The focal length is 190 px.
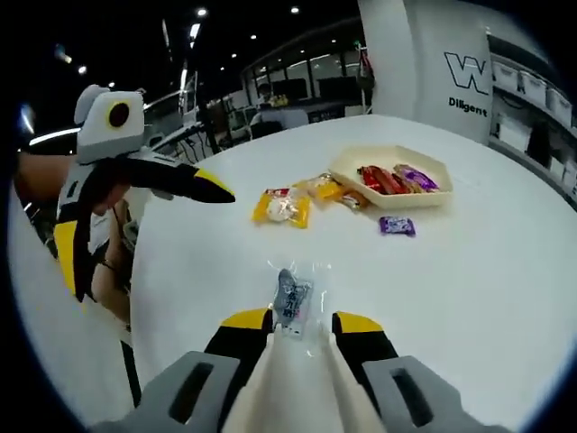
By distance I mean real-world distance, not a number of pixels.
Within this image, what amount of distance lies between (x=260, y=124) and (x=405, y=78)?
2113 mm

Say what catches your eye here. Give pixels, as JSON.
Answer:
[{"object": "clear packet", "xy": [292, 295]}, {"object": "tray", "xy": [394, 170]}]

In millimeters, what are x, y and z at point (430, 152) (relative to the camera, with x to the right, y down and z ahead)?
(359, -202, 406)

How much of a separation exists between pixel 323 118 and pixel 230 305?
2387 millimetres

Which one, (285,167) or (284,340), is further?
(285,167)

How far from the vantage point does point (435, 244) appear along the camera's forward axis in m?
0.180

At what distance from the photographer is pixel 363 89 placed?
199.2 centimetres

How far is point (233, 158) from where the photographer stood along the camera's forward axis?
52.5cm

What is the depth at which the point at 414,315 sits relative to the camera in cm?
12.7

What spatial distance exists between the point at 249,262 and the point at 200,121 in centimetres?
79.2

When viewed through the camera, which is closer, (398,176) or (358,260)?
(358,260)

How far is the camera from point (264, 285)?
0.177m

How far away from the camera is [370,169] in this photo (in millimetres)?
276

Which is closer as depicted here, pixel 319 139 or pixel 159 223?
pixel 159 223

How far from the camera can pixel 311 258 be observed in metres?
0.195

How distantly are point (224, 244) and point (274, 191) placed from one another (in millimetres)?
110

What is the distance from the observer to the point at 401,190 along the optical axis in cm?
23.0

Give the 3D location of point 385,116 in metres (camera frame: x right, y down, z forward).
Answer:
(0.485, -0.616, 0.875)
